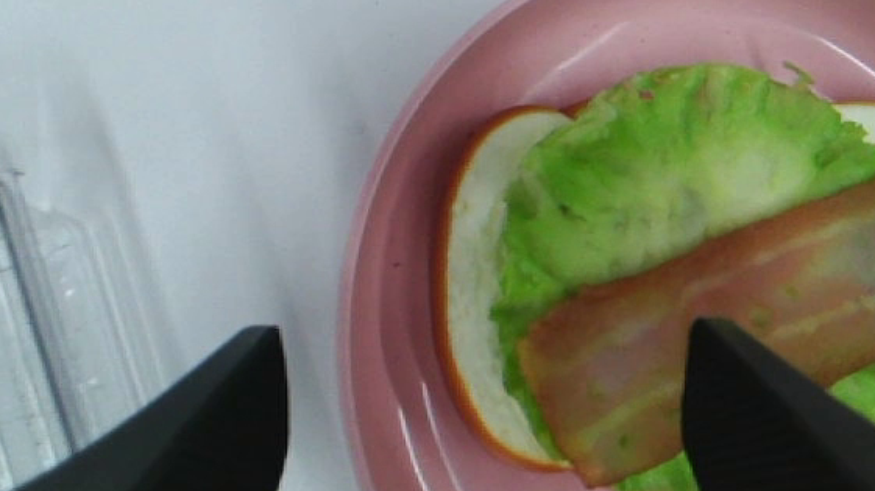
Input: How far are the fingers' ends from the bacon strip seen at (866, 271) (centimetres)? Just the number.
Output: 12.0
